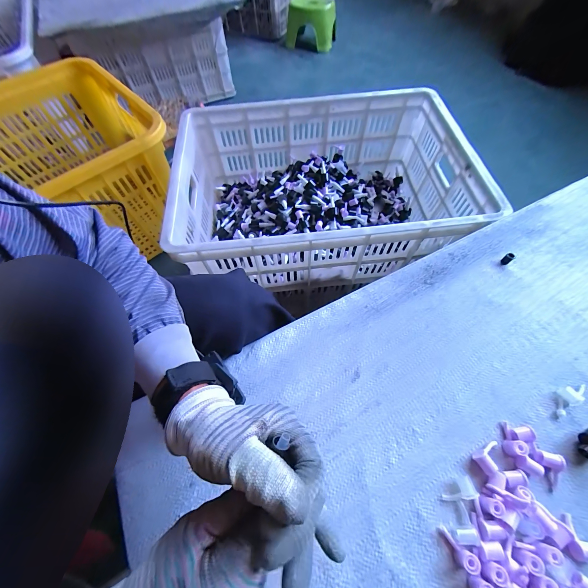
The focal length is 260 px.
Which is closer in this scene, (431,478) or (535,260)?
(431,478)

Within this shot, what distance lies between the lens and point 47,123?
957 mm

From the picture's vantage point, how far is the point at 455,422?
329 mm

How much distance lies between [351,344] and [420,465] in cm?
16.1

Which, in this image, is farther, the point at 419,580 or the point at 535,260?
the point at 535,260

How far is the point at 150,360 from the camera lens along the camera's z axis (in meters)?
0.24

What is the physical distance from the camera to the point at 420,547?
0.28 meters

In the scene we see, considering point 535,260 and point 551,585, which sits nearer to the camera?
point 551,585

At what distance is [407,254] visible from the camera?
60.1 centimetres

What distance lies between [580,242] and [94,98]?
55.58 inches

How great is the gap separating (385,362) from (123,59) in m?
1.72

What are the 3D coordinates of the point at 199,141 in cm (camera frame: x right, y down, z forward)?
(-26.2, -42.0, 72.8)

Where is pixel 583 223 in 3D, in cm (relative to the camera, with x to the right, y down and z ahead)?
(50.9, -12.4, 46.4)

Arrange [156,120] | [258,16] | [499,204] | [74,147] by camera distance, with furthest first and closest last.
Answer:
[258,16] → [74,147] → [156,120] → [499,204]

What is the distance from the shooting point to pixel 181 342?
267 mm

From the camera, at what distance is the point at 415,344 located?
0.38 metres

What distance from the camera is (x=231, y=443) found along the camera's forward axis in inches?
6.91

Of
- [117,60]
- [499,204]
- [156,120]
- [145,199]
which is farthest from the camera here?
[117,60]

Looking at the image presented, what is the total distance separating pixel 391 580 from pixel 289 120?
899 mm

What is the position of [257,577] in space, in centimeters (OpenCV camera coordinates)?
(-2.3, 17.9, 16.6)

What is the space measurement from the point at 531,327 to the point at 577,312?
7.8 cm

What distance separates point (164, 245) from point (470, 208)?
65.9cm

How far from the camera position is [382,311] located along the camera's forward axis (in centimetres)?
40.2
